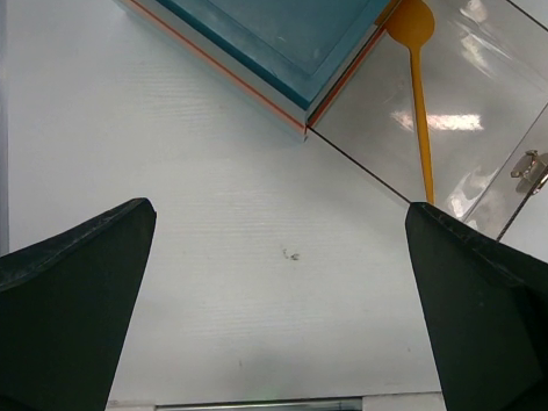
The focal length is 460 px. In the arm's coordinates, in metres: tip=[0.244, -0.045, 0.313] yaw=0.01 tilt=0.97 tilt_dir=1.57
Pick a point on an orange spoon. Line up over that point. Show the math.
Orange spoon: pixel (410, 26)
Going straight down, the gripper lands at: (286, 203)
Offset right in the picture ~ 0.098 m
Offset up in the picture ~ 0.141 m
Picture right, in the arm's axes = (cos(yaw), sin(yaw)) = (cos(0.01), sin(0.01)) = (1.000, 0.010)
Picture up, in the arm's axes = (-sin(yaw), cos(yaw)) = (-0.010, 1.000)
Move = offset right * picture right + offset up * picture up = 0.098 * (1.000, 0.010) + 0.141 * (-0.010, 1.000) = (0.097, 0.142) m
Goal = tip + move = (0.244, -0.045) + (0.097, 0.142) = (0.341, 0.097) m
Distance to move = sqrt(0.097**2 + 0.142**2) = 0.172 m
Lined up already (within 0.02 m)? 0.172 >= 0.02, so no
